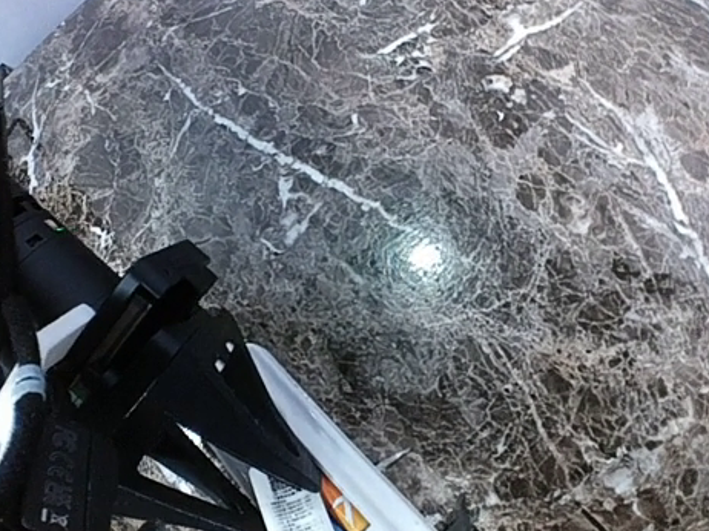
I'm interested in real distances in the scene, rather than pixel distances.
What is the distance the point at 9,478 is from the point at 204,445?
145 mm

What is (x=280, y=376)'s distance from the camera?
0.225 m

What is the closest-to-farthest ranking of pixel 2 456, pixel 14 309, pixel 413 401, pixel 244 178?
pixel 2 456 → pixel 14 309 → pixel 413 401 → pixel 244 178

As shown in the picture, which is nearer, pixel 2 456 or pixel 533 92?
pixel 2 456

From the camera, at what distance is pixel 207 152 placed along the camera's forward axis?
32.0 centimetres

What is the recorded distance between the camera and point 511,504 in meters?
0.186

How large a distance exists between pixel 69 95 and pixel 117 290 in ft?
1.262

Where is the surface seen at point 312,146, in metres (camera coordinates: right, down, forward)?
(-0.023, -0.067, 0.291)

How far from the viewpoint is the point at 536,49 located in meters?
0.265

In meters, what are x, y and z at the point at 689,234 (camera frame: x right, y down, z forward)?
(0.149, -0.015, 0.201)

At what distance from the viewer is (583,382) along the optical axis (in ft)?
0.639

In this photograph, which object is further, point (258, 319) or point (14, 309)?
point (258, 319)

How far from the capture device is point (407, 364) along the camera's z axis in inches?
8.82

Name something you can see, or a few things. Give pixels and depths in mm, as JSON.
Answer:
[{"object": "orange battery", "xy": [347, 513], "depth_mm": 187}]

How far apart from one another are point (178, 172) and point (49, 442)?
24.9 cm

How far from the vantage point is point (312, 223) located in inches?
10.63

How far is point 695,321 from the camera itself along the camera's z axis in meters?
0.187

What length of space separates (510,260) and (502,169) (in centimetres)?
4.7
